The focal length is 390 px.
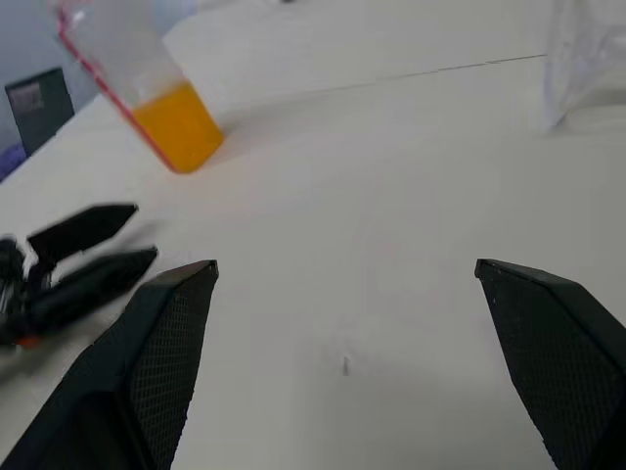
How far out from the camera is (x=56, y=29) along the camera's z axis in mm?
250

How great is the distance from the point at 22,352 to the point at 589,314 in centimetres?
31.4

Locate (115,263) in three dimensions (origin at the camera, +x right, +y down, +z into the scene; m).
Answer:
(-0.122, 0.018, 0.244)

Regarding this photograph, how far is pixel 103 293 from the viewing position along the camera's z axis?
242mm

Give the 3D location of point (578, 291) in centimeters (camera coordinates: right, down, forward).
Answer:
(5.2, 1.1, 7.3)

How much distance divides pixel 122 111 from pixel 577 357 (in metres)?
0.325

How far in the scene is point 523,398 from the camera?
81mm

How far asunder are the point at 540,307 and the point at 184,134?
12.26 inches

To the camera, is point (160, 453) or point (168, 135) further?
point (168, 135)

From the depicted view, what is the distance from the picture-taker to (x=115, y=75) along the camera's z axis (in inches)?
11.04

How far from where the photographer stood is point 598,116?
7.75 inches

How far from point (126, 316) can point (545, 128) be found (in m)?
0.223

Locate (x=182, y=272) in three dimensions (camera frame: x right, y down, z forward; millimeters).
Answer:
(-28, 8, 87)

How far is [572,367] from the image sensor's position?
66 mm

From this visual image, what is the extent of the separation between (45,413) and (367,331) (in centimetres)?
13.1

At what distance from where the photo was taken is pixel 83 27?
0.254 metres

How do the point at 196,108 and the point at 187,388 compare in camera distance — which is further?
the point at 196,108

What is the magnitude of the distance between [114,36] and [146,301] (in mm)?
273

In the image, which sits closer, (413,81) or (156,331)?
(156,331)

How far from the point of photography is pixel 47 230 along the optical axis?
0.857 ft

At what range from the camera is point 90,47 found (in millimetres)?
261
